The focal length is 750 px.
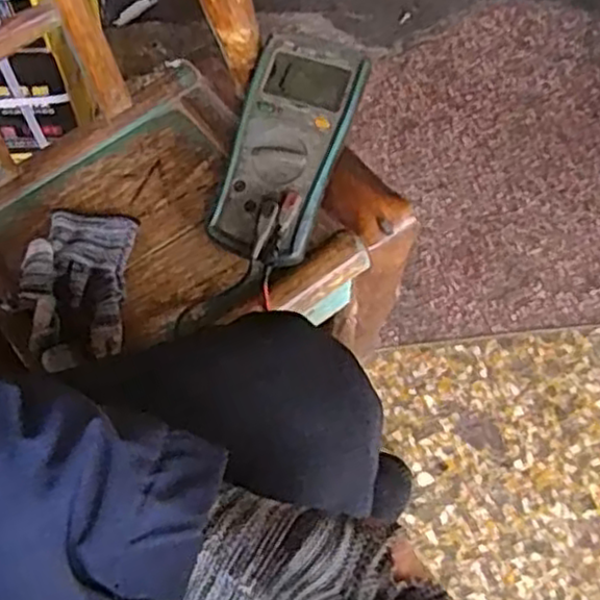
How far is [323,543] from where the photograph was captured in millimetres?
285

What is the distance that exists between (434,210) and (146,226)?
0.494 metres

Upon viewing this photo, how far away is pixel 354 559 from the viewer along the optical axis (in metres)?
0.287

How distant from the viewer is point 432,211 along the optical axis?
1.011 meters

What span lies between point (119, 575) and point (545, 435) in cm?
70.8

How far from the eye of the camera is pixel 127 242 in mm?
607

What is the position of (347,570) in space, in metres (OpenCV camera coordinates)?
(0.017, 0.101, 0.285)

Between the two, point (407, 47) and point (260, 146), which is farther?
point (407, 47)

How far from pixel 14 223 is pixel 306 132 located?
257mm

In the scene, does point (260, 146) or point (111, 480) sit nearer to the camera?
point (111, 480)

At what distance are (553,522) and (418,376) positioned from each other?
215 mm

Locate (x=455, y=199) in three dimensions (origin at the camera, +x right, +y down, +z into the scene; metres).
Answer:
(0.205, -0.134, 1.020)

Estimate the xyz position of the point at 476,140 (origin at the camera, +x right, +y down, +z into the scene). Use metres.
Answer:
(0.243, -0.222, 1.064)

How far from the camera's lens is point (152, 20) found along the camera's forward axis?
1105 millimetres

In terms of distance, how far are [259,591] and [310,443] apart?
0.107 m

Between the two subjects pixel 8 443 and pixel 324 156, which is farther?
pixel 324 156

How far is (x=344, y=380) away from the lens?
0.403 meters

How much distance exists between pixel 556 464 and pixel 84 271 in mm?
591

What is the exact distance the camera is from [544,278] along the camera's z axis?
98.3 cm

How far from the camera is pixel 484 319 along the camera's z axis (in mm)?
953

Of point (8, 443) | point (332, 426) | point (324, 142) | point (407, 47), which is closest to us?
point (8, 443)

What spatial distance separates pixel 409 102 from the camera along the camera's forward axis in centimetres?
108.1

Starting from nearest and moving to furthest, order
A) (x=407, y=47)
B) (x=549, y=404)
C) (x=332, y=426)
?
(x=332, y=426)
(x=549, y=404)
(x=407, y=47)
